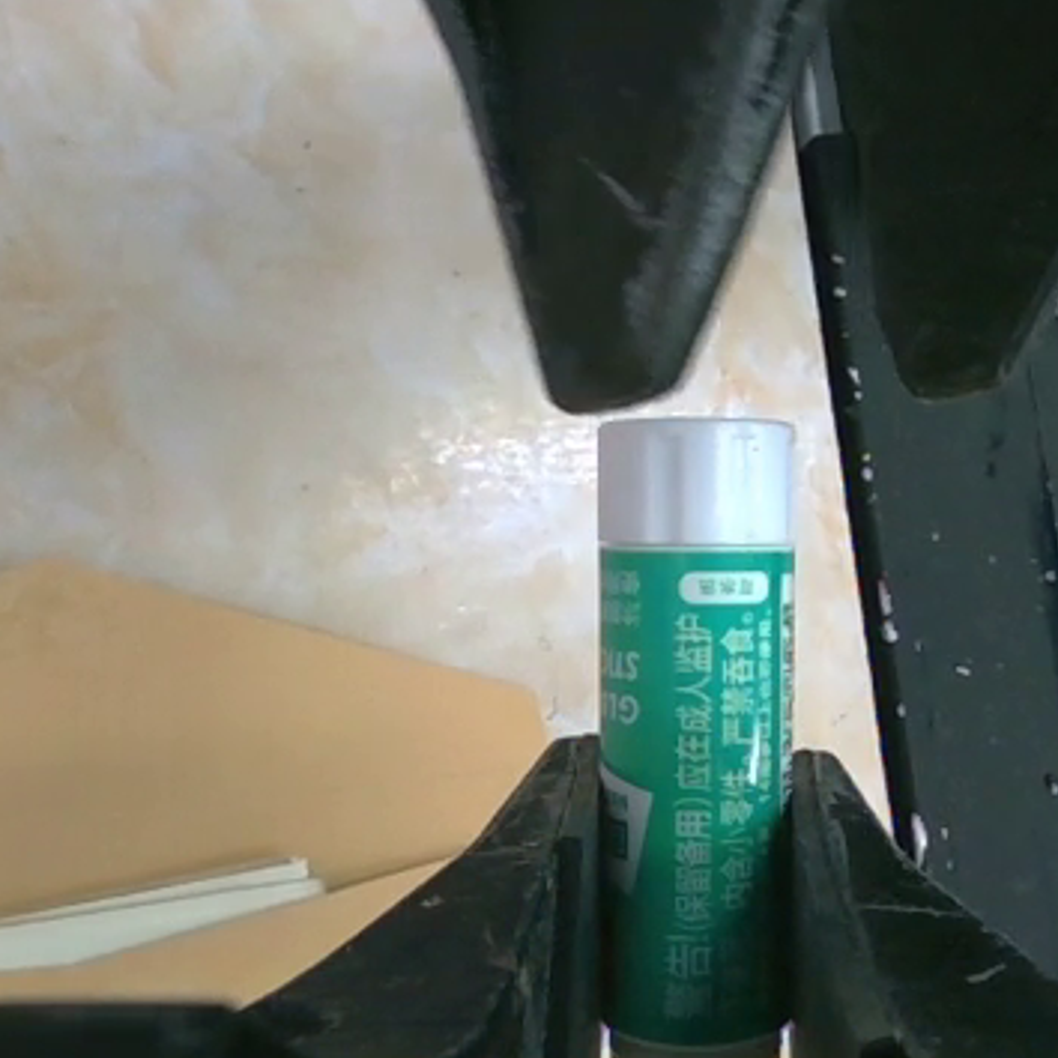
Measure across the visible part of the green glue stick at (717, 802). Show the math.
True span ≈ 1.7 cm
Edge pixels: (605, 802), (781, 802)
Apparent span = 781 − 605 = 176 px
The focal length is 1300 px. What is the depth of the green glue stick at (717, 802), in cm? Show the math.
Depth = focal length × true span / apparent span = 1300 × 1.7 / 176 = 12.6 cm
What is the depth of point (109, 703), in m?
0.284
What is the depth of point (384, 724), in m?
0.307
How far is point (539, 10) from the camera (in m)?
0.093
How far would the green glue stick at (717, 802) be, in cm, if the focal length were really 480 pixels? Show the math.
Depth = focal length × true span / apparent span = 480 × 1.7 / 176 = 4.6 cm
